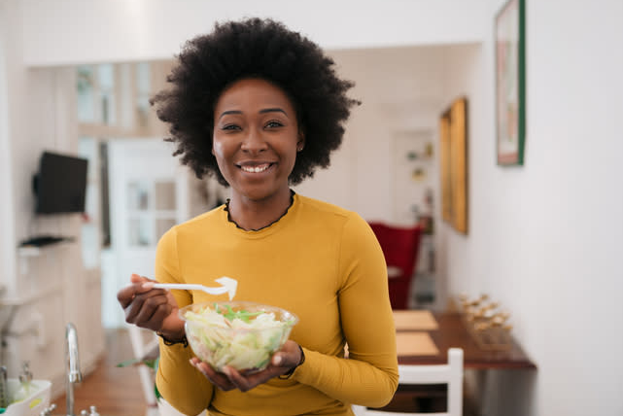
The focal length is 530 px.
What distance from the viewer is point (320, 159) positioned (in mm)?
1273

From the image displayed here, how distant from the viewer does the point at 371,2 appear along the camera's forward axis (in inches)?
118

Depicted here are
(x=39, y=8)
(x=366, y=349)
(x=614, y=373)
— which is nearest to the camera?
(x=366, y=349)

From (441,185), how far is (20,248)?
3.83m

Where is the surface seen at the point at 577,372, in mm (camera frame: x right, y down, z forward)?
(893, 553, 1806)

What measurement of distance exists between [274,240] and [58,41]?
2.97 meters

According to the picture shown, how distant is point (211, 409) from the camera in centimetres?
108

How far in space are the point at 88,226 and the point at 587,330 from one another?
404 cm

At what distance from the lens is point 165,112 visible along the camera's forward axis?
1.21 m

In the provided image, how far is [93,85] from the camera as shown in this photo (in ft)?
15.0

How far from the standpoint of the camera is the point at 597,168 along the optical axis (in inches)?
64.3

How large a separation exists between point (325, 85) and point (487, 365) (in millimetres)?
1563

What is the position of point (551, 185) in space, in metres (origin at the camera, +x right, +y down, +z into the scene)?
(0.89, -0.08, 1.99)

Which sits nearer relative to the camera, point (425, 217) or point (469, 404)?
point (469, 404)

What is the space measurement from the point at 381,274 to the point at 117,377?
3579 millimetres

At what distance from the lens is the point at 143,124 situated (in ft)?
18.8

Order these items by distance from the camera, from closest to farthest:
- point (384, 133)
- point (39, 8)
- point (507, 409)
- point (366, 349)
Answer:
point (366, 349), point (507, 409), point (39, 8), point (384, 133)

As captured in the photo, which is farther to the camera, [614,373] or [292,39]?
[614,373]

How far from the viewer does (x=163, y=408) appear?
4.27 ft

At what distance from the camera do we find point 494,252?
2.96 m

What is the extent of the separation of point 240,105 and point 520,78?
1642 millimetres

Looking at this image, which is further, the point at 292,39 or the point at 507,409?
the point at 507,409

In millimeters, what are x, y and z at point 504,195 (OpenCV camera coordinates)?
(965, -61, 2679)
